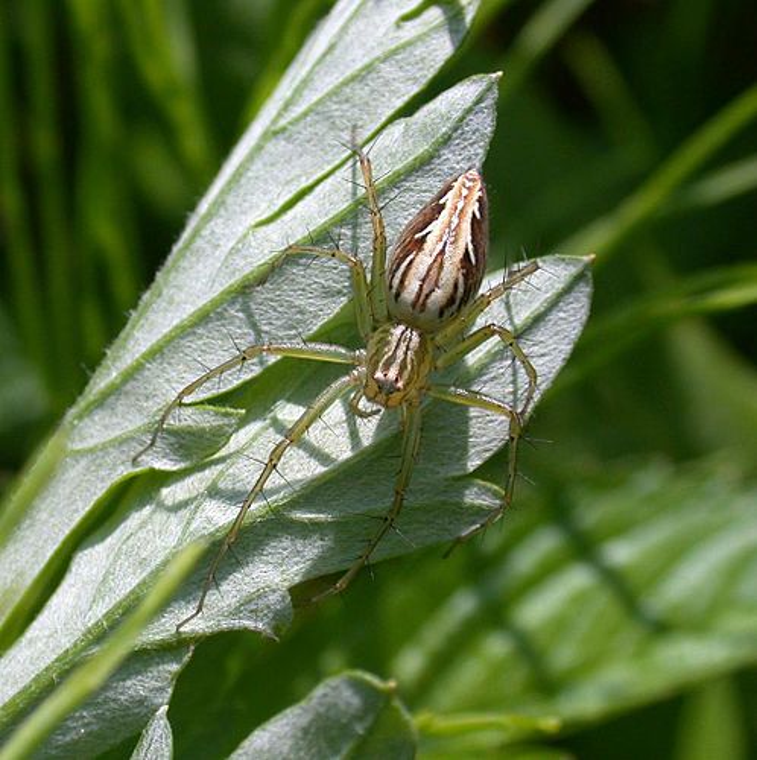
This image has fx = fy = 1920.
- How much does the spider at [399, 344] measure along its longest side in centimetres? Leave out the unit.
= 2.1
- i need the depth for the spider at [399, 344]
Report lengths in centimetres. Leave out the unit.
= 7.8
